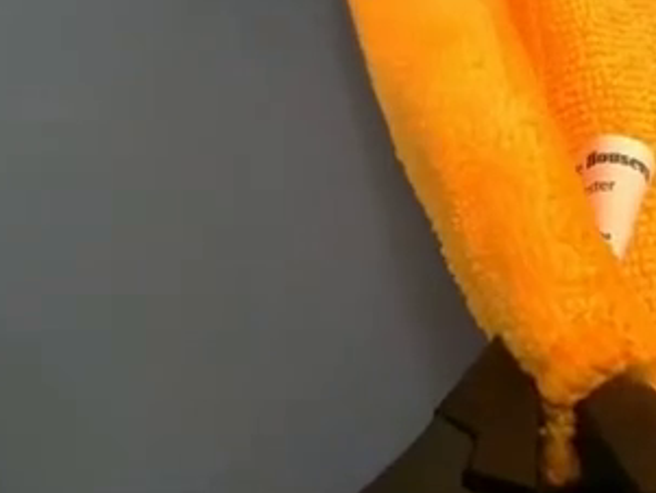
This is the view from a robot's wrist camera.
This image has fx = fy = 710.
* **depth order point (332, 387) vs point (652, 433) - farther:** Point (332, 387)
* **farther from viewpoint point (262, 208) vs point (526, 177):** Point (262, 208)
* **point (304, 243) depth (from camera):** 121 millimeters
* **depth at point (136, 284):** 124 millimeters
* **point (535, 118) depth from viewpoint:** 110 millimeters
* **measured distance point (332, 387) to point (136, 284):** 38 millimeters
* **point (526, 177) to point (535, 118) straight line:** 12 millimeters
